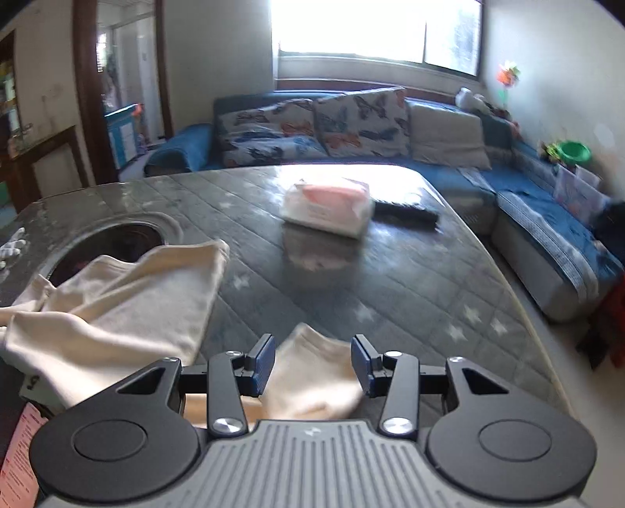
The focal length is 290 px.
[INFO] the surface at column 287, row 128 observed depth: 1.64 meters
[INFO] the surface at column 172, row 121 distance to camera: 1.75 meters
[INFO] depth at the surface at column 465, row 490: 0.03 meters
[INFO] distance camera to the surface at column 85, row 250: 0.39 meters
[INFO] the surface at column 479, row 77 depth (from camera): 2.14 meters
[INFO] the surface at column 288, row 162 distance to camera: 1.55 meters
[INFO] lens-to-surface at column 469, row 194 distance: 1.41 meters
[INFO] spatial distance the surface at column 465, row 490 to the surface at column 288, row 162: 1.66 meters
